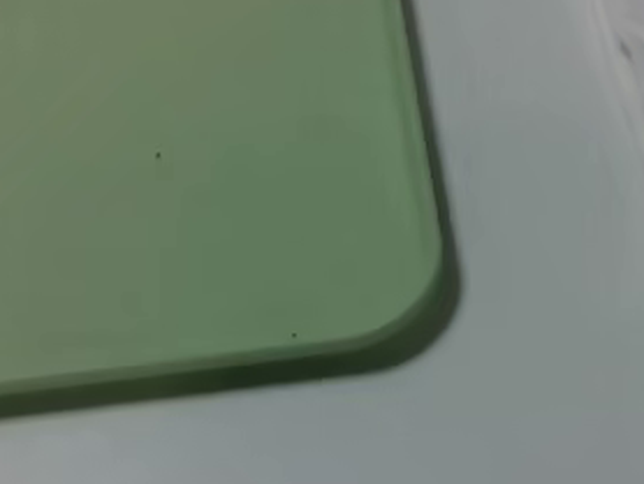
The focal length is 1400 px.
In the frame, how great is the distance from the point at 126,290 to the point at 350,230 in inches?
2.75

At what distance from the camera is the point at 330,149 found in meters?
0.45

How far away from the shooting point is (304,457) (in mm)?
392

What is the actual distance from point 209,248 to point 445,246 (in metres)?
0.07

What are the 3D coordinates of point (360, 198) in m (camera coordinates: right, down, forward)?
(0.012, -0.014, 0.441)

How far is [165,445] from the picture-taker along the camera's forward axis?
1.304 ft

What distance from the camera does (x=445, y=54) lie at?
0.48 metres

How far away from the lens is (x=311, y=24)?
0.49 meters

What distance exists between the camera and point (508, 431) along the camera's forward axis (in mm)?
391

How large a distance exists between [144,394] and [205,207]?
0.218 feet

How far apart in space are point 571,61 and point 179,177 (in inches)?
5.34

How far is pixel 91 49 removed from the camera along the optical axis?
486 mm

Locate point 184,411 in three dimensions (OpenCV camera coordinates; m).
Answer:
(-0.039, 0.048, 0.404)

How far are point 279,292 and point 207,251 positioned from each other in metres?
0.03

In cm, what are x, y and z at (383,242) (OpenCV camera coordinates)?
(1.9, 0.0, 43.0)

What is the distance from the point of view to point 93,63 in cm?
48.2

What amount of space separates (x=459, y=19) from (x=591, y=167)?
0.253 ft

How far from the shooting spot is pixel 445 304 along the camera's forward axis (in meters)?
0.42
